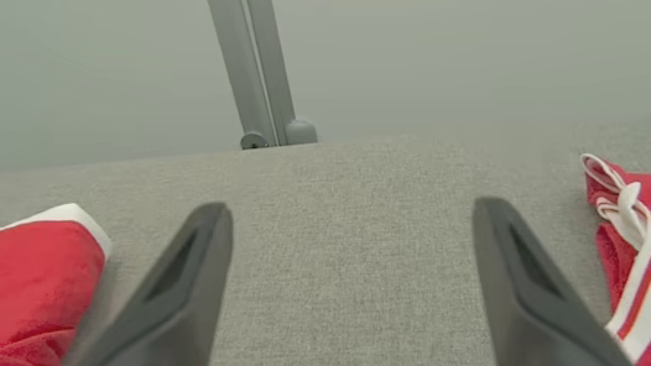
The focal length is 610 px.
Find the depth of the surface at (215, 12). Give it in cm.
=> It's about 72.4 cm away.
